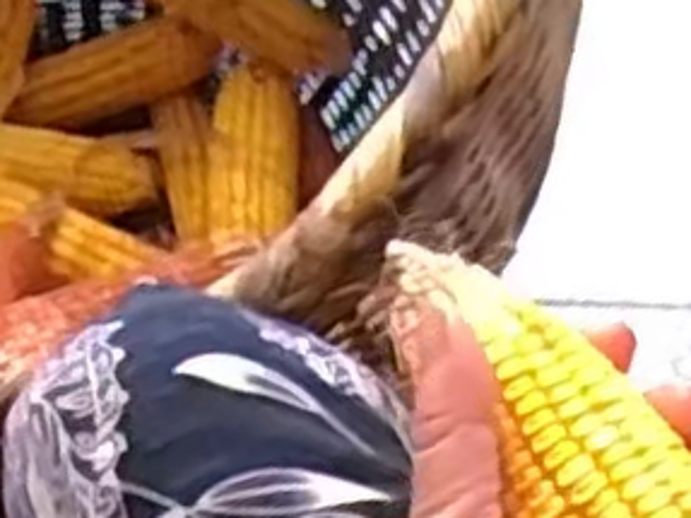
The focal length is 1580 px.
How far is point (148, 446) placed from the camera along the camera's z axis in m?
0.40

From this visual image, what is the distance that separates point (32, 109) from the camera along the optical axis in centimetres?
89.0

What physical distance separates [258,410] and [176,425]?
21mm

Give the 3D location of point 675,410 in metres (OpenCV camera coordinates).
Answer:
(0.076, 0.035, 0.362)

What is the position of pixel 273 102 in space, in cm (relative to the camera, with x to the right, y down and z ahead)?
(-3.8, -8.3, 84.3)

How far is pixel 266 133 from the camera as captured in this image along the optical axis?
825mm

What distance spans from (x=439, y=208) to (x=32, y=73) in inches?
16.03

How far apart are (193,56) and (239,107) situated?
0.243 feet

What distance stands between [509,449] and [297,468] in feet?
0.21

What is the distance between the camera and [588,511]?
1.129 ft

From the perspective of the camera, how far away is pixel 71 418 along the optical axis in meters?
0.41

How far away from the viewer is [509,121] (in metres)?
0.57

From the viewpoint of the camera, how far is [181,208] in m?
0.85

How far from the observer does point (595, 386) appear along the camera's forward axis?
0.36 meters

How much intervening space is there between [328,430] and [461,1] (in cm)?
19.1

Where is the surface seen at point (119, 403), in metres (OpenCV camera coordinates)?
(-0.058, 0.037, 0.405)

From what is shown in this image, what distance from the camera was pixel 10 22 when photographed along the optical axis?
87.4 cm

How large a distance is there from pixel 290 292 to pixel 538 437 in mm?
160
